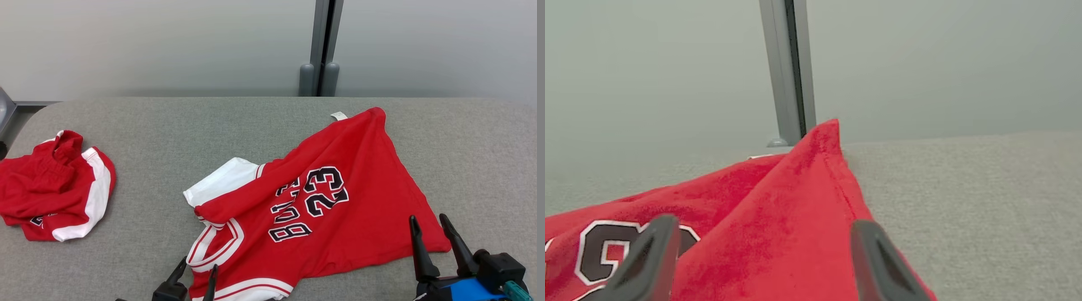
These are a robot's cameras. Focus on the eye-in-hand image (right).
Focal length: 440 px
what depth is point (x=948, y=74) at Answer: Roughly 26.4 in.
Which of point (x=706, y=22) and point (x=705, y=188) is the camera farther from? Answer: Point (x=706, y=22).
Ranking point (x=952, y=268) and point (x=870, y=114) by distance from the camera, which comes out farther? Answer: Point (x=870, y=114).
please estimate depth for point (x=1029, y=104) Answer: Roughly 26.7 in.
At what distance from the camera does point (x=727, y=104) appear? Answer: Roughly 28.1 in.
